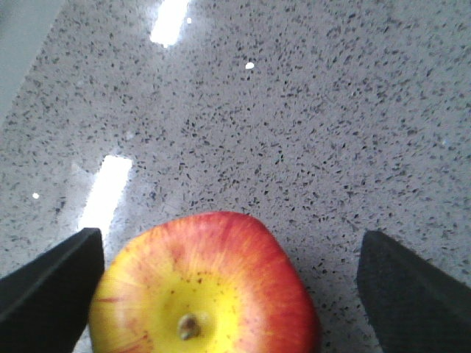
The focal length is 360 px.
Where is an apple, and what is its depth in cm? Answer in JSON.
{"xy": [204, 283], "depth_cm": 10.2}
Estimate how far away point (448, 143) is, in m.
0.182
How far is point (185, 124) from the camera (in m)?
0.196
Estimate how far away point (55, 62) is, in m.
0.218
